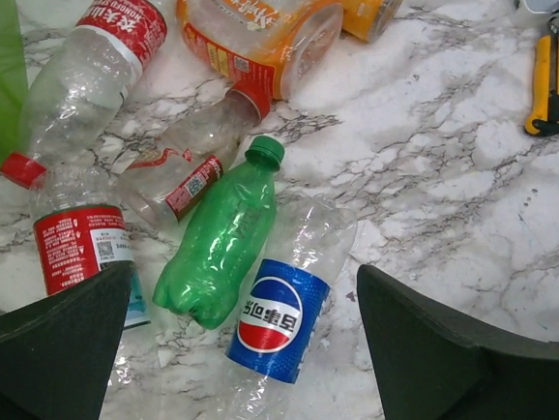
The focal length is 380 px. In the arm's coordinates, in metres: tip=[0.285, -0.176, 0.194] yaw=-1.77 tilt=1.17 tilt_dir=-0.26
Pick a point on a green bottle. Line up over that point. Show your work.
Green bottle: at (230, 225)
Where the gripper would land: (228, 304)
Error right in the picture ≈ 0.000 m
Error up in the picture ≈ 0.055 m
Picture right, in the arm's axes = (cos(yaw), sin(yaw)) = (cos(-1.77), sin(-1.77)) = (-0.198, -0.980)
Picture up, in the arm's axes = (-sin(yaw), cos(yaw)) = (0.980, -0.198)
Move = error right * picture right + error up * picture up = 0.000 * (-0.198, -0.980) + 0.055 * (0.980, -0.198) = (0.054, -0.011) m
Target = tip + move = (0.285, -0.176) + (0.054, -0.011) = (0.339, -0.187) m
Distance to move = sqrt(0.054^2 + (-0.011)^2) = 0.055 m
Already lined up (within 0.02 m)? 0.055 >= 0.02, so no
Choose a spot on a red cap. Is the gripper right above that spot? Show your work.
Red cap: at (19, 167)
Where the gripper would land: (228, 304)
Error right in the picture ≈ -0.160 m
Error up in the picture ≈ 0.099 m
Picture right, in the arm's axes = (cos(yaw), sin(yaw)) = (cos(-1.77), sin(-1.77)) = (-0.198, -0.980)
Picture up, in the arm's axes = (-sin(yaw), cos(yaw)) = (0.980, -0.198)
Move = error right * picture right + error up * picture up = -0.160 * (-0.198, -0.980) + 0.099 * (0.980, -0.198) = (0.129, 0.137) m
Target = tip + move = (0.285, -0.176) + (0.129, 0.137) = (0.414, -0.039) m
Distance to move = sqrt(0.129^2 + 0.137^2) = 0.188 m
Lined up (within 0.02 m)? 0.188 >= 0.02, so no
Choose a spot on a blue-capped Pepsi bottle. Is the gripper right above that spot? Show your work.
Blue-capped Pepsi bottle: at (311, 237)
Where the gripper would land: (228, 304)
Error right in the picture ≈ 0.062 m
Error up in the picture ≈ 0.050 m
Picture right, in the arm's axes = (cos(yaw), sin(yaw)) = (cos(-1.77), sin(-1.77)) = (-0.198, -0.980)
Picture up, in the arm's axes = (-sin(yaw), cos(yaw)) = (0.980, -0.198)
Move = error right * picture right + error up * picture up = 0.062 * (-0.198, -0.980) + 0.050 * (0.980, -0.198) = (0.037, -0.071) m
Target = tip + move = (0.285, -0.176) + (0.037, -0.071) = (0.322, -0.247) m
Distance to move = sqrt(0.037^2 + (-0.071)^2) = 0.080 m
Lined up (within 0.02 m)? 0.080 >= 0.02, so no
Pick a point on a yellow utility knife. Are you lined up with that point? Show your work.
Yellow utility knife: at (545, 119)
Where the gripper would land: (228, 304)
Error right in the picture ≈ 0.320 m
Error up in the picture ≈ 0.188 m
Picture right, in the arm's axes = (cos(yaw), sin(yaw)) = (cos(-1.77), sin(-1.77)) = (-0.198, -0.980)
Picture up, in the arm's axes = (-sin(yaw), cos(yaw)) = (0.980, -0.198)
Move = error right * picture right + error up * picture up = 0.320 * (-0.198, -0.980) + 0.188 * (0.980, -0.198) = (0.121, -0.351) m
Target = tip + move = (0.285, -0.176) + (0.121, -0.351) = (0.406, -0.527) m
Distance to move = sqrt(0.121^2 + (-0.351)^2) = 0.371 m
Lined up (within 0.02 m)? 0.371 >= 0.02, so no
